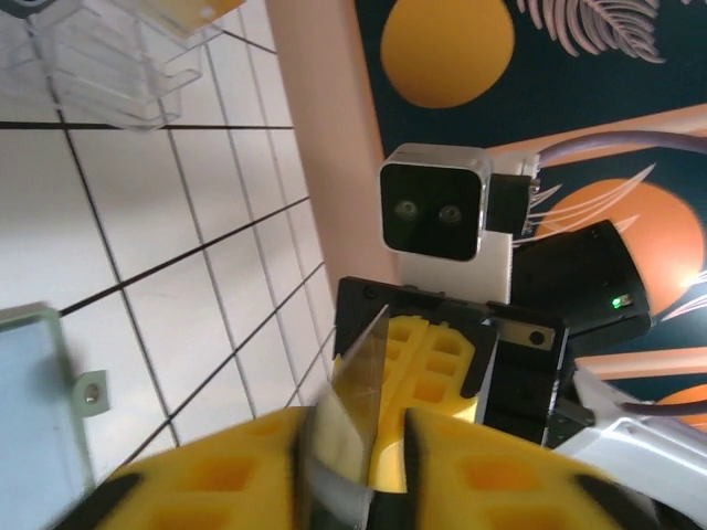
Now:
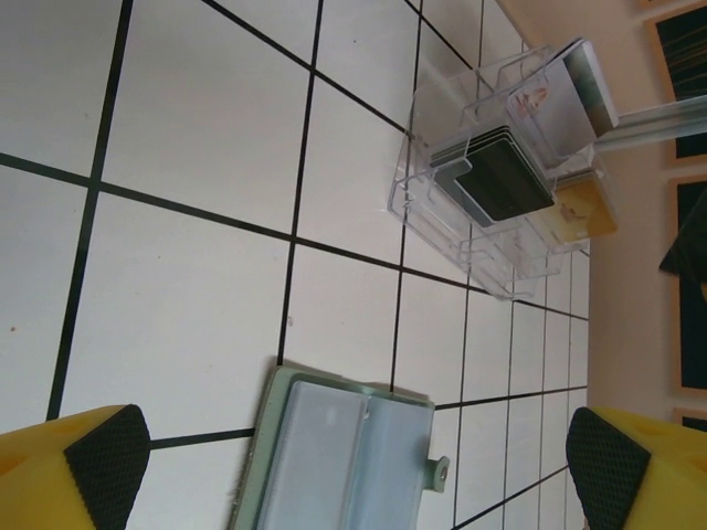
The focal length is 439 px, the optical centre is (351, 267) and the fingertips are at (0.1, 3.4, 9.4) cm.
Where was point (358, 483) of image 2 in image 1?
out of view
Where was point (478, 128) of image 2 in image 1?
out of view
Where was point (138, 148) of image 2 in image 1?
out of view
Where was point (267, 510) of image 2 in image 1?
out of view
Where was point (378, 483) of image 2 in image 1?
out of view
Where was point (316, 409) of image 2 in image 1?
out of view
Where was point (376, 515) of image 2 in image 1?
out of view
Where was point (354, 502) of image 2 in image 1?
out of view
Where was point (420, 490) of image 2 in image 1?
[73, 423]
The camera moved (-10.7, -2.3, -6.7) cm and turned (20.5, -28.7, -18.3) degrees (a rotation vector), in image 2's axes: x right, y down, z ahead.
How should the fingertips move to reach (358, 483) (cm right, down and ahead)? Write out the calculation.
Match in image 1: out of view, so can't triangulate
Depth ≈ 25.8 cm
Right of the camera = (x - centre x) × depth / focal length = (358 - 351) × 25.8 / 439 = 0.4 cm
Down from the camera = (y - centre y) × depth / focal length = (483 - 267) × 25.8 / 439 = 12.7 cm
Offset = (right, down, depth) - fingertips = (0.4, 12.7, 25.8) - (0.1, 3.4, 9.4) = (0.3, 9.3, 16.4) cm
Between the fingers? no
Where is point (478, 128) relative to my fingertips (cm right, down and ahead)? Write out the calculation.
Match in image 1: out of view, so can't triangulate
Depth ≈ 27.4 cm
Right of the camera = (x - centre x) × depth / focal length = (478 - 351) × 27.4 / 439 = 7.9 cm
Down from the camera = (y - centre y) × depth / focal length = (128 - 267) × 27.4 / 439 = -8.7 cm
Offset = (right, down, depth) - fingertips = (7.9, -8.7, 27.4) - (0.1, 3.4, 9.4) = (7.8, -12.1, 18.0) cm
Between the fingers? no
